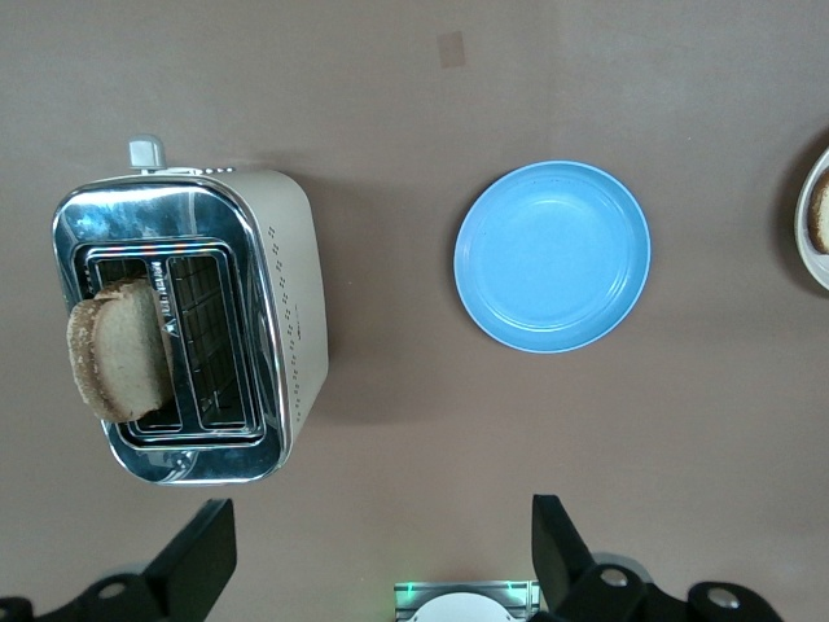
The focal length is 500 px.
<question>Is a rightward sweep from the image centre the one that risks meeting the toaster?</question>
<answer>no</answer>
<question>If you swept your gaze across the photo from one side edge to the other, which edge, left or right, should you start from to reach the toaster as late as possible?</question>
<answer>right</answer>
